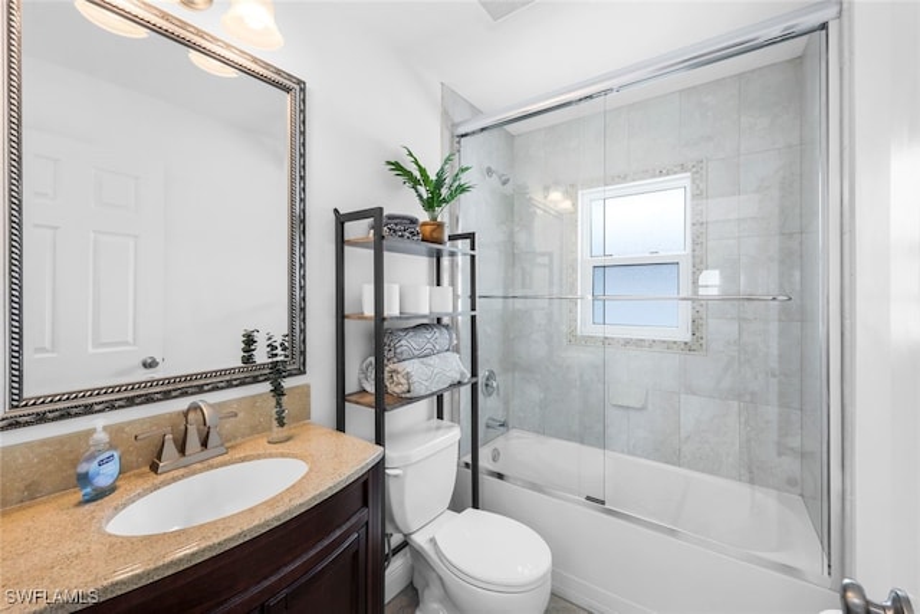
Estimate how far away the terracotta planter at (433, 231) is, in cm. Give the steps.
Edge pixels: (419, 232), (445, 232)
Real span ≈ 10.8 cm
Apparent span = 445 - 419 = 26 px
Focal length ≈ 390 px
Distance = focal length * real span / apparent span = 390 * 10.8 / 26 = 162.0 cm
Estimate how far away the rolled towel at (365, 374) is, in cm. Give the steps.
Edge pixels: (369, 356), (369, 392)
Real span ≈ 14.4 cm
Apparent span = 392 - 356 = 36 px
Distance = focal length * real span / apparent span = 390 * 14.4 / 36 = 156.0 cm
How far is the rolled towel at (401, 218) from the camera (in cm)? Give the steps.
Edge pixels: (384, 218), (419, 219)
Real span ≈ 13.6 cm
Apparent span = sqrt((419 - 384)^2 + (219 - 218)^2) = 35 px
Distance = focal length * real span / apparent span = 390 * 13.6 / 35 = 151.5 cm
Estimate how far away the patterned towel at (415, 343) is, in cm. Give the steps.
Edge pixels: (384, 347), (454, 335)
Real span ≈ 29.0 cm
Apparent span = sqrt((454 - 384)^2 + (347 - 335)^2) = 71 px
Distance = focal length * real span / apparent span = 390 * 29.0 / 71 = 159.3 cm
